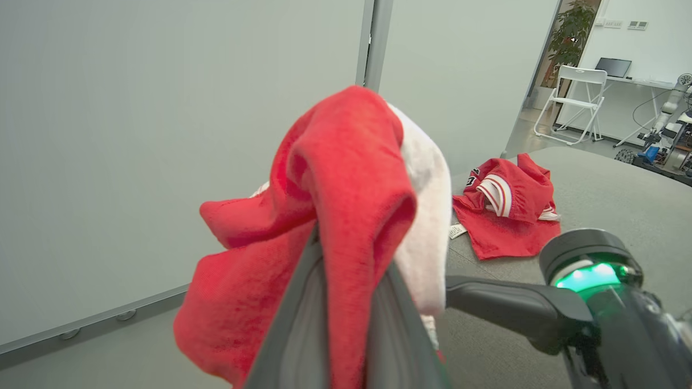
Prompt: Give the depth of the spot at pixel (68, 23) relative to the camera. In centimeters, please. Just the number.
Response: 33.2

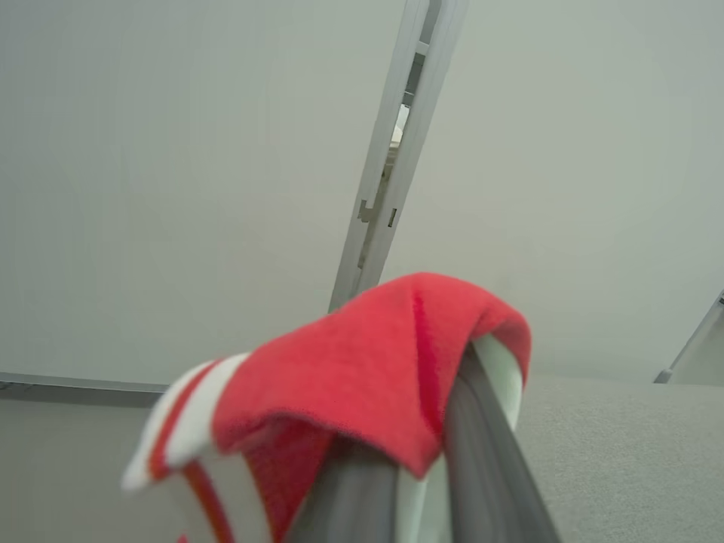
Prompt: Give the depth of the spot at pixel (137, 313) relative to the camera. In centimeters, please. Just the number.
Response: 66.6

